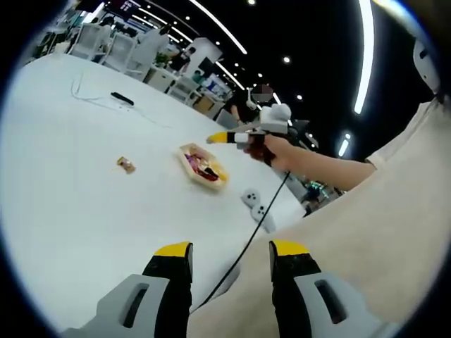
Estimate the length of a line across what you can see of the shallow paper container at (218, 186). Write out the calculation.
Physical span ≈ 20.4 cm
Edges: (177, 150), (226, 183)
Span in the image = √((226 − 177)² + (183 − 150)²) = 59 px
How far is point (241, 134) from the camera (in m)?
0.333
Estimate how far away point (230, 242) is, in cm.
34.2
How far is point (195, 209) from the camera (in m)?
0.347
